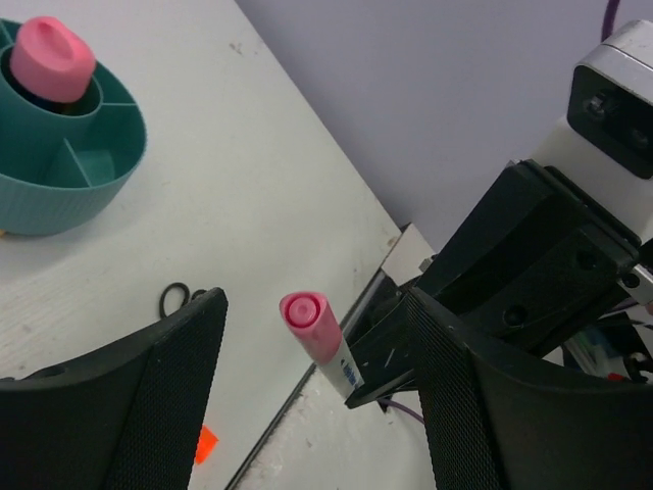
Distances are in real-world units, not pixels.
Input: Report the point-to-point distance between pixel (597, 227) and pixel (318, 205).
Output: 50.8 cm
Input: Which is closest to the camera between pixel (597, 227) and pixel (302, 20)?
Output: Pixel (597, 227)
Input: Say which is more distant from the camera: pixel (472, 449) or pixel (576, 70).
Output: Pixel (576, 70)
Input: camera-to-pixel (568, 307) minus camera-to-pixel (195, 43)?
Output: -43.7 cm
